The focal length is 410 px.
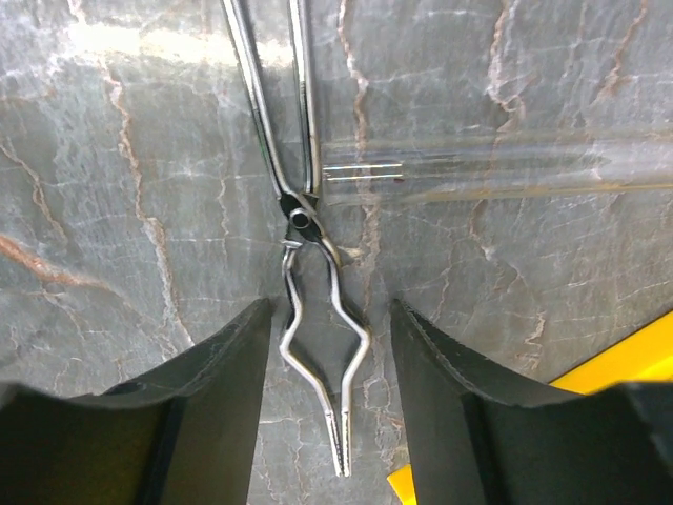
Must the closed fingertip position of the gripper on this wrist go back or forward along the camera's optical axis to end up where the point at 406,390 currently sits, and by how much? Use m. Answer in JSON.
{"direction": "back", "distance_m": 0.035}

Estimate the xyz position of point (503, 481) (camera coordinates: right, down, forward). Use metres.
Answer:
(0.024, 0.032, 0.057)

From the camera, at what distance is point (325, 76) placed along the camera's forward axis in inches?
4.30

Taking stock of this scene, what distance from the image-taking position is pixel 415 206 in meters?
0.129

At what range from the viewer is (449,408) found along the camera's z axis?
73 millimetres

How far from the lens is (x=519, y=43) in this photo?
104mm

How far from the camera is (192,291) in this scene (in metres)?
0.149

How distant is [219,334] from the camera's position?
0.108m

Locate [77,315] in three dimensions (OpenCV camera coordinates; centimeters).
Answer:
(-9.8, 2.4, 15.5)

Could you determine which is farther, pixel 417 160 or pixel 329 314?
pixel 329 314

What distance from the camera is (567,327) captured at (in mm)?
155

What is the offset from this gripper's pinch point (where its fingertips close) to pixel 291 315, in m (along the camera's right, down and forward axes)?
(-0.014, 0.002, 0.003)

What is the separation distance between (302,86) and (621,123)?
9.0 cm

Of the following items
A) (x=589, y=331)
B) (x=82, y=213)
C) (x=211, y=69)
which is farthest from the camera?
(x=589, y=331)

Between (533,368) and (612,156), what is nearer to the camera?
(612,156)

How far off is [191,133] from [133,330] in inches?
3.37

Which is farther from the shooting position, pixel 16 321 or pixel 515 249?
pixel 16 321

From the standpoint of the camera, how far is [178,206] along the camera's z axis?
131 millimetres

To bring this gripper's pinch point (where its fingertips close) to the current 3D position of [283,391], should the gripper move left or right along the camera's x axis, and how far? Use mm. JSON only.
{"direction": "left", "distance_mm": 20}

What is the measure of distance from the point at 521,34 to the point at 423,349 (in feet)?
0.271

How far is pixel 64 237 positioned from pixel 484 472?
0.465 ft

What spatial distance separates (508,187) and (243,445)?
0.105 metres

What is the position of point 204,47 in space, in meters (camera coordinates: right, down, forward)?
(-0.034, -0.053, 0.106)

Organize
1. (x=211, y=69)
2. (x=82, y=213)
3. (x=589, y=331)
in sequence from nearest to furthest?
(x=211, y=69) < (x=82, y=213) < (x=589, y=331)

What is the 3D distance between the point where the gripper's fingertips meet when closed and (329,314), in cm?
0.5

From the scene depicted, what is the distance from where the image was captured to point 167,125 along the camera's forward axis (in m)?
0.117

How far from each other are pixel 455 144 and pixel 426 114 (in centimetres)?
1.3
